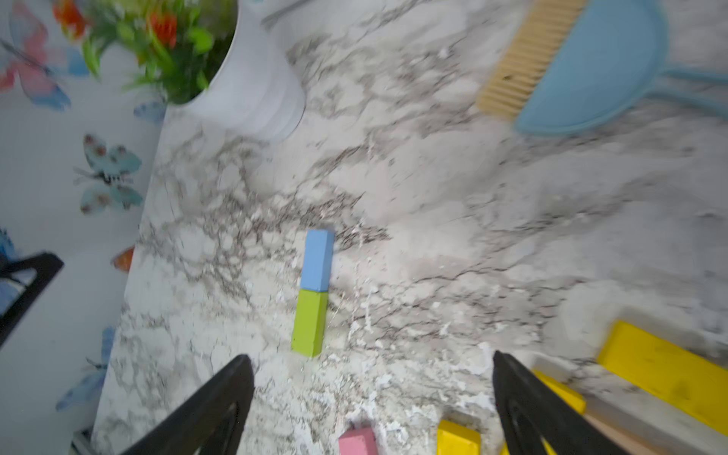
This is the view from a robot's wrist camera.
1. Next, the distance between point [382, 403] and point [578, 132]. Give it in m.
Straight line: 0.265 meters.
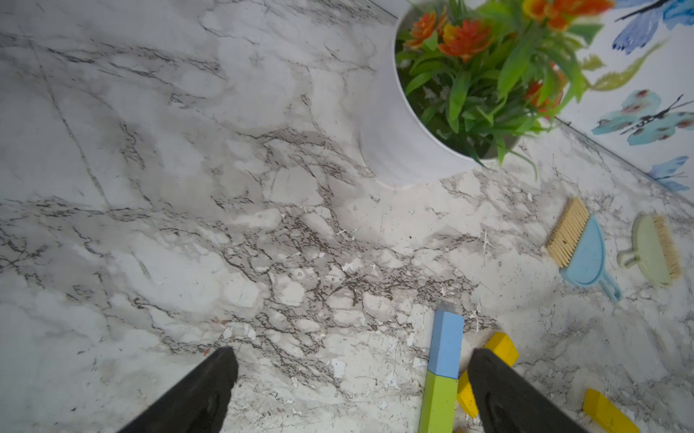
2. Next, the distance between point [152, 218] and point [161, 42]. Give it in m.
Straight line: 0.160 meters.
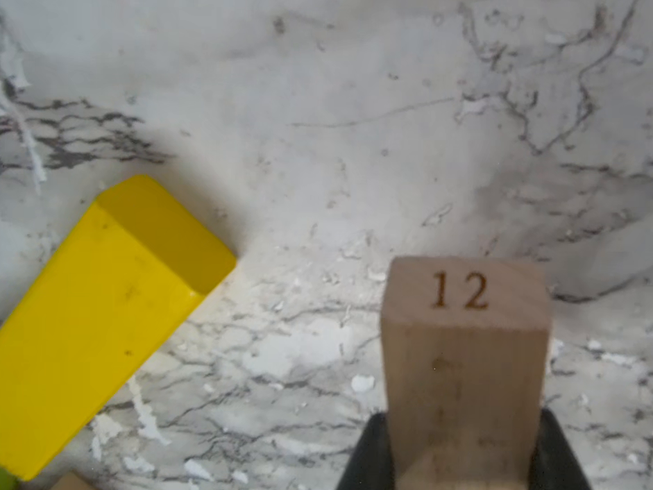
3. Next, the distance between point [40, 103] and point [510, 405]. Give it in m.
Straight line: 0.120 meters.
